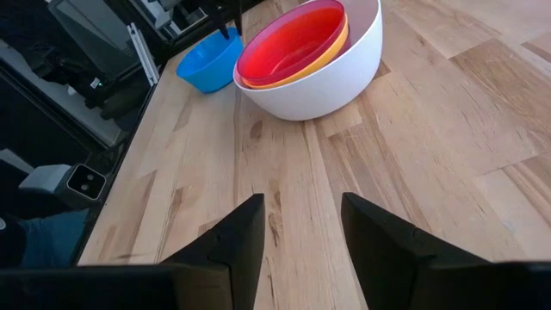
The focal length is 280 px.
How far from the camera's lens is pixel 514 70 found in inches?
8.23

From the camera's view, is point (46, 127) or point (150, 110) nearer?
point (150, 110)

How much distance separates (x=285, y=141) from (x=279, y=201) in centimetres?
7.0

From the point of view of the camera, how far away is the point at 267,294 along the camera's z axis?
196 mm

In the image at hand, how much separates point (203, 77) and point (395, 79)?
0.893 ft

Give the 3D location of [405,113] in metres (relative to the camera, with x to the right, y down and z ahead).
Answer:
(0.108, -0.036, 0.234)

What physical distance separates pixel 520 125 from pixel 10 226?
1.089 metres

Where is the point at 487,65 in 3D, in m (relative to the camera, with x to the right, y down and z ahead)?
(0.170, -0.073, 0.223)

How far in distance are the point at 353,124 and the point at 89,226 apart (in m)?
0.363

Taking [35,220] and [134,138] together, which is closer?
[134,138]

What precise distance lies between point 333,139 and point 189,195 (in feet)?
0.548

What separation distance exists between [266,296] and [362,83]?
195mm

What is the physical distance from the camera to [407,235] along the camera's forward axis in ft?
0.227

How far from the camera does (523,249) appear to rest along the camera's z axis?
0.471 feet

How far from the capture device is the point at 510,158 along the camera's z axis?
0.173 metres

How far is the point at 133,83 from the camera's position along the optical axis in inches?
29.22

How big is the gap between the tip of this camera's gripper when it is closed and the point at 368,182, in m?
0.117

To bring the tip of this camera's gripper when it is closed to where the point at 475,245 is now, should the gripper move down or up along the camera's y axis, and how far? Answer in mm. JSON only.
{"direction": "down", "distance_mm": 31}

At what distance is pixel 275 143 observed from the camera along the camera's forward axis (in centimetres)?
29.2

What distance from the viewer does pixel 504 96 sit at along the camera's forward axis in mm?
200

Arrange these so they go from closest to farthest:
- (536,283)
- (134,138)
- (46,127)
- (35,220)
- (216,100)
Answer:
(536,283), (216,100), (134,138), (35,220), (46,127)

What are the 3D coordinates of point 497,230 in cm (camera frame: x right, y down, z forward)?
(12.2, 4.1, 15.4)

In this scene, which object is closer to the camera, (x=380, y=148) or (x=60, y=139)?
(x=380, y=148)

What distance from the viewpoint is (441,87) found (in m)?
0.232

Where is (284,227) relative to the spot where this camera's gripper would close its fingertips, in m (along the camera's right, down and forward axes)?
(-0.005, 0.038, 0.114)

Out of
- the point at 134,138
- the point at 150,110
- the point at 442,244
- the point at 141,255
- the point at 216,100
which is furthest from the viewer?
the point at 150,110

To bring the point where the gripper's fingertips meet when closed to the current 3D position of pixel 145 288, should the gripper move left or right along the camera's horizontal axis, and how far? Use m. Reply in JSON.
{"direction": "left", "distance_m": 0.027}
